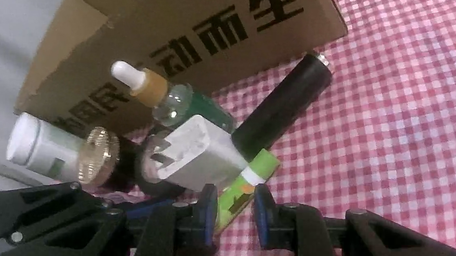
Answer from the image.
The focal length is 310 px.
If the white-lidded jar were pushed to the left in the image, would it end up nearer the photo's centre? -> no
If a tool sweeps the cylinder at (309, 78) leftward in the camera image, does the cylinder at (309, 78) get closer to the green tube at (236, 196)? -> yes
Would moving the gripper leftward in the image take it from the cylinder at (309, 78) toward the white-lidded jar? -> yes
